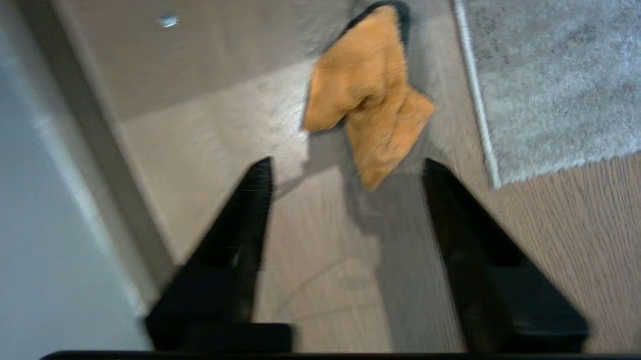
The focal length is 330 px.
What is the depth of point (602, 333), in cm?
41.4
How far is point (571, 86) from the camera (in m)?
0.328
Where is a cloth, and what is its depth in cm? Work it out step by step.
Pixel: (368, 100)
Endpoints: (328, 48), (420, 133)
Size in the image = sqrt((420 - 328)^2 + (133 - 48)^2) = 125 px
True size ≈ 12.8 cm
Depth = focal length * true size / size in the image = 330 * 12.8 / 125 = 33.8 cm
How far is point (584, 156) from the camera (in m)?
0.349
